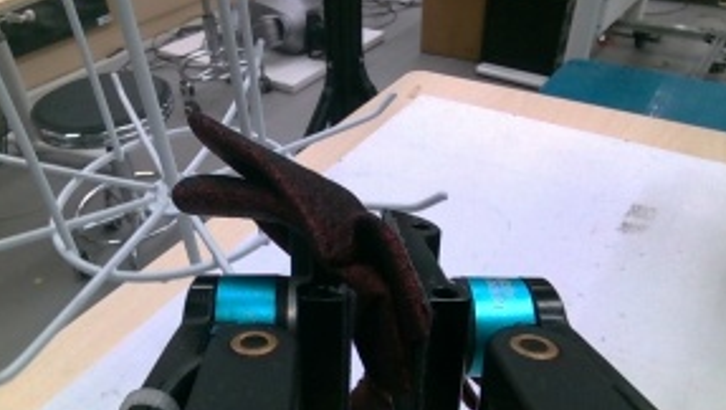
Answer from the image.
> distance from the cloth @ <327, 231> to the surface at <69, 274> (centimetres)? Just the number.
153.7
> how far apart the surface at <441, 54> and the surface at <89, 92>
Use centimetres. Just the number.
165.3
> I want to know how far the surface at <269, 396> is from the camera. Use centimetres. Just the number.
6.0
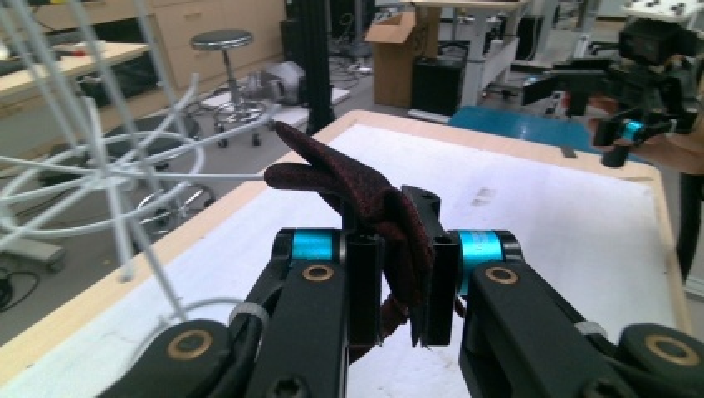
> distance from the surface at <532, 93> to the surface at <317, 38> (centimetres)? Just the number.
123.5
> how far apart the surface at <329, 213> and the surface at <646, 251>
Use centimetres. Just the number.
38.8
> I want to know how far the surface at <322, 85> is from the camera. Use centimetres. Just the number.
152.4
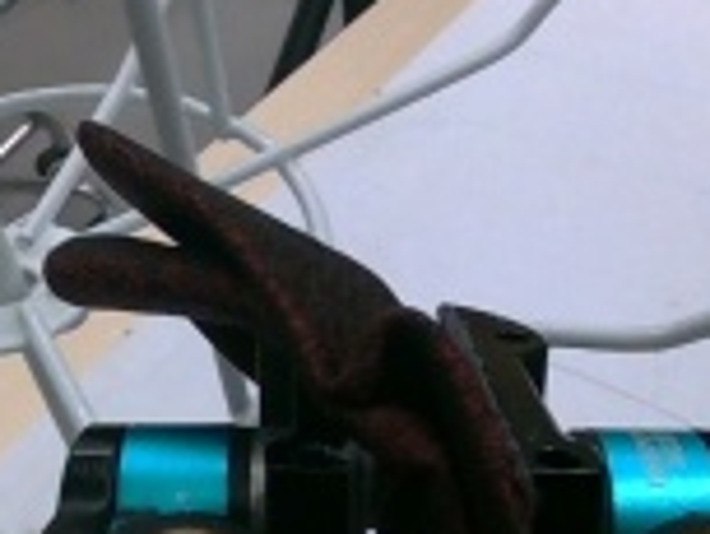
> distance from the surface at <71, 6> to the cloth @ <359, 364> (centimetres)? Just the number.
199.9
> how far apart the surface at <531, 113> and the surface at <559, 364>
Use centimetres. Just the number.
16.8
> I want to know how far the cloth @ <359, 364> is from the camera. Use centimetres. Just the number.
9.2
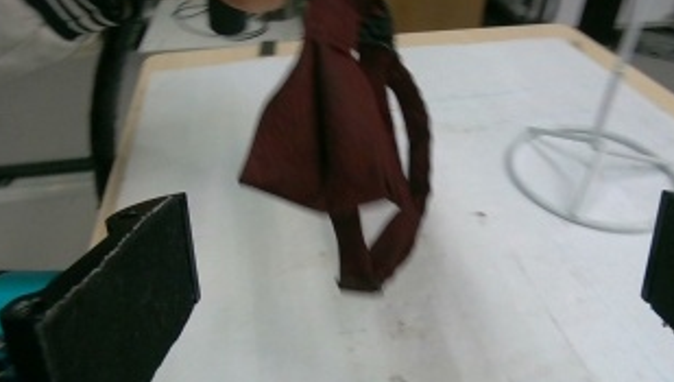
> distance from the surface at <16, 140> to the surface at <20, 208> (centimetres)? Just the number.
34.6
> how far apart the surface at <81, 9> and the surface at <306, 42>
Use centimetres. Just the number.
20.6
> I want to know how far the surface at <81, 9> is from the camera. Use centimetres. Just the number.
28.7
